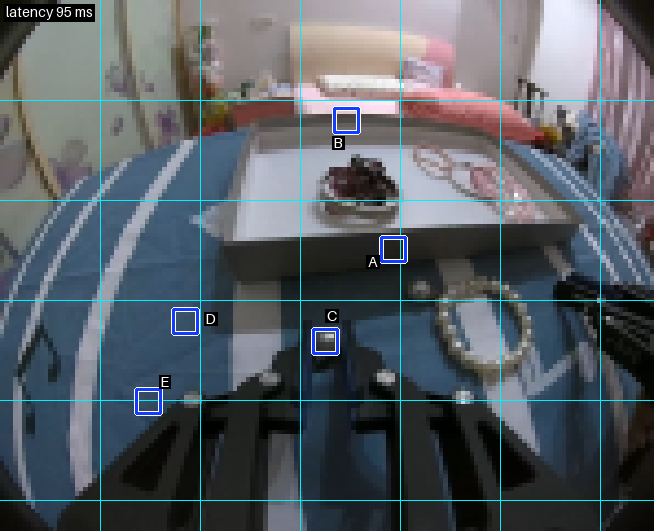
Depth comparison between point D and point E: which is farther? point D
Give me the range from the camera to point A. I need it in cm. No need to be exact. about 14 cm
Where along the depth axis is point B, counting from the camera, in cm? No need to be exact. about 26 cm
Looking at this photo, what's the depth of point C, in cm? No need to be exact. about 12 cm
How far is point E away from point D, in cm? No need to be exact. about 5 cm
